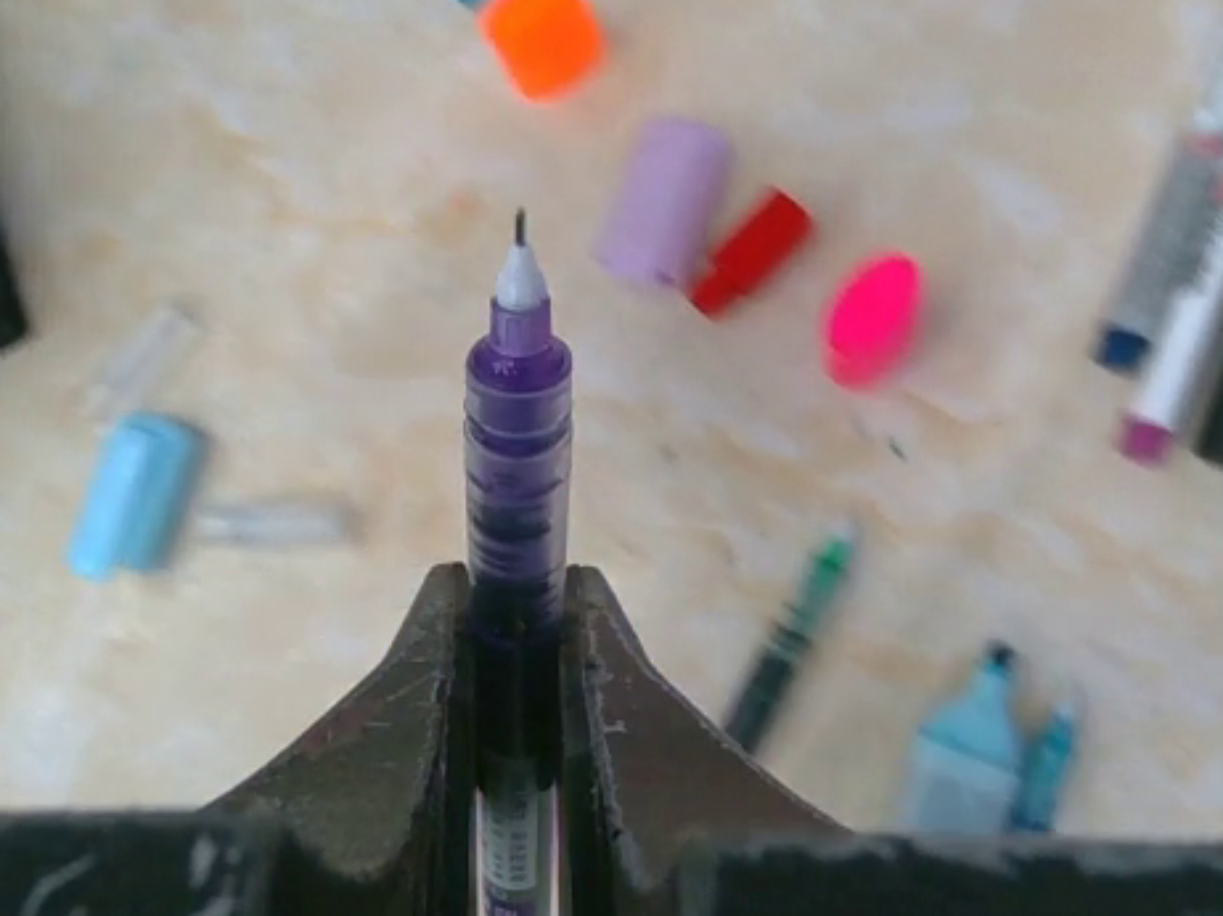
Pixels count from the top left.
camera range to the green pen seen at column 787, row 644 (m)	0.261
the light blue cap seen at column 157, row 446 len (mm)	44
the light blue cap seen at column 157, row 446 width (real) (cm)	2.5
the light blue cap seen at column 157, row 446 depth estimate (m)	0.301
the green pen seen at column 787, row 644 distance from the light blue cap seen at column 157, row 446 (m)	0.169
